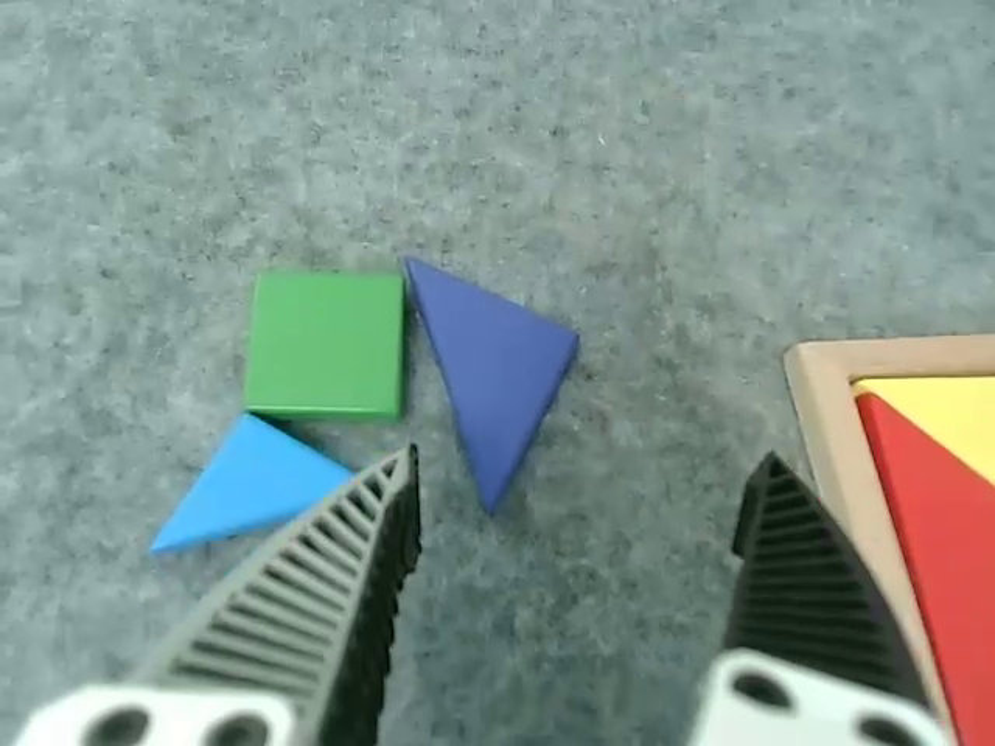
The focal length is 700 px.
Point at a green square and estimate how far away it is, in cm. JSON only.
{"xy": [327, 338], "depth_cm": 16.1}
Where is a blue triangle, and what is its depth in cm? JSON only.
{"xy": [502, 356], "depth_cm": 16.5}
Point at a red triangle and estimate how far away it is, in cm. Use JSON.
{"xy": [941, 505], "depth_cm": 16.2}
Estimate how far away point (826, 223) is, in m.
0.20
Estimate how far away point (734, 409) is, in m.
0.18
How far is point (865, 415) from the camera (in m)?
0.17
